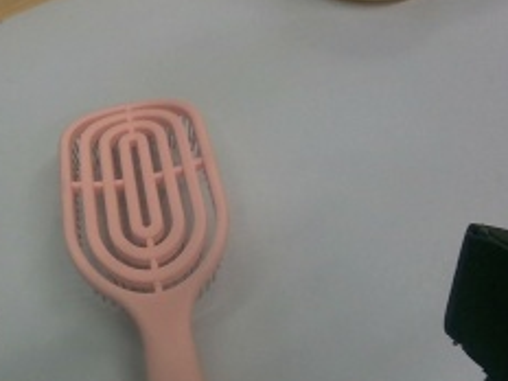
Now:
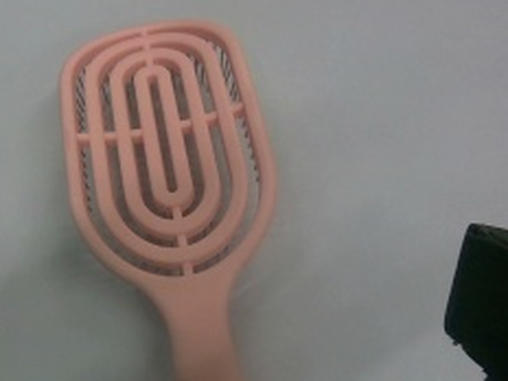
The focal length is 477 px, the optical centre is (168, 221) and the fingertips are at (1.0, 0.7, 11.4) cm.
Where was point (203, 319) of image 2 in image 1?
[171, 328]
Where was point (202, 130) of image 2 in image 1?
[171, 179]
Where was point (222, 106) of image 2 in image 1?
[187, 161]
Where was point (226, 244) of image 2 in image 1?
[190, 266]
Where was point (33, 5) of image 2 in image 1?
[40, 92]
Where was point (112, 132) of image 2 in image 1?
[100, 181]
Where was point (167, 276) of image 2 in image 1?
[142, 293]
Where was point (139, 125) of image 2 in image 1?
[121, 176]
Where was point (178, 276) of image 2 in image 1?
[151, 293]
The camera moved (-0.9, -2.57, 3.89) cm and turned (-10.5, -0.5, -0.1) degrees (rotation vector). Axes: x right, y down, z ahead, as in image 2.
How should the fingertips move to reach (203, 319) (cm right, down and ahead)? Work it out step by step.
In image 1: (171, 328)
Lens distortion: small
Without the rotation = (171, 328) rotated by (10.5, 0.5, 0.1) degrees = (175, 239)
Shift in y = 239 - 319 = -80 px
Pixels from centre = 239 - 221 = 18 px
Depth = (focal length · move down - pixels from centre · move ahead) / shift = (477 · (-2.57) - 18 · 3.89) / (-80) = (-1225.89 - 70.02) / (-80) = -1295.91 / (-80) = 16.2 cm
Right of the camera = (x - centre x) · depth / focal length = (203 - 168) · 16.2 / 477 = 1.2 cm
Down from the camera = (y - centre y) · depth / focal length = (319 - 221) · 16.2 / 477 = 3.3 cm
From the fingertips = (right, down, depth) - fingertips = (1.2, 3.3, 16.2) - (1.0, 0.7, 11.4) = (0.2, 2.6, 4.8) cm
Between the fingers? no
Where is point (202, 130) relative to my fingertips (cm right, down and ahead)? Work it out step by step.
In image 1: (171, 179)
Lens distortion: small
Without the rotation = (171, 179) rotated by (10.5, 0.5, 0.1) degrees = (176, 88)
Shift in y = 88 - 130 = -42 px
Pixels from centre = 88 - 221 = -133 px
Depth = (focal length · move down - pixels from centre · move ahead) / shift = (477 · (-2.57) - (-133) · 3.89) / (-42) = (-1225.89 - (-517.37)) / (-42) = -708.52 / (-42) = 16.9 cm
Right of the camera = (x - centre x) · depth / focal length = (202 - 168) · 16.9 / 477 = 1.2 cm
Down from the camera = (y - centre y) · depth / focal length = (130 - 221) · 16.9 / 477 = -3.2 cm
From the fingertips = (right, down, depth) - fingertips = (1.2, -3.2, 16.9) - (1.0, 0.7, 11.4) = (0.2, -3.9, 5.5) cm
Between the fingers? no
